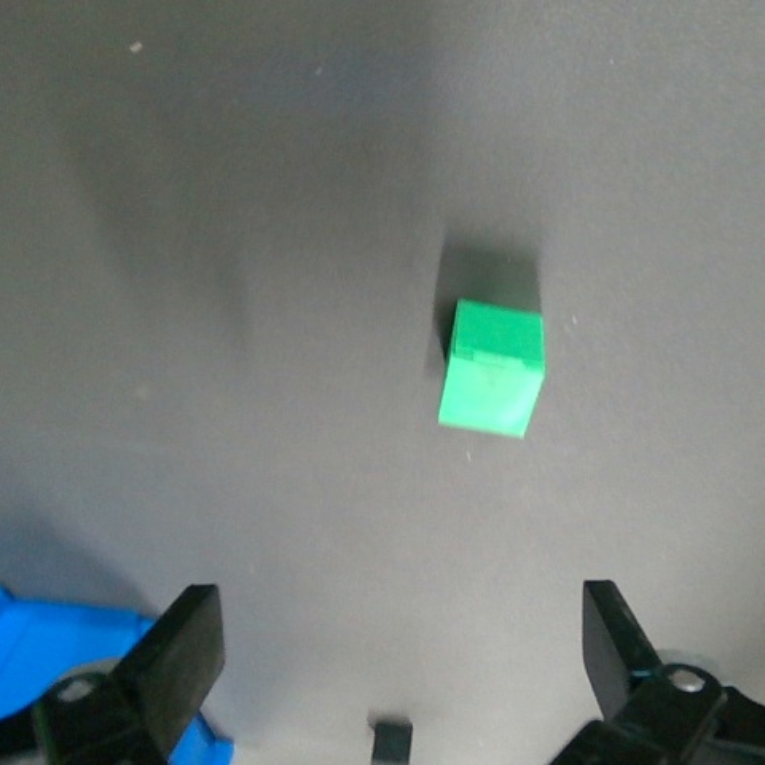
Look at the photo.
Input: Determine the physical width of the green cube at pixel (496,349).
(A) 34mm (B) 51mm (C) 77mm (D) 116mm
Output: A
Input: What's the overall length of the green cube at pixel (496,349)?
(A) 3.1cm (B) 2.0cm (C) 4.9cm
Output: C
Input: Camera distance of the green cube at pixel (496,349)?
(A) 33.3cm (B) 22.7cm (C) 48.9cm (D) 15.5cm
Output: B
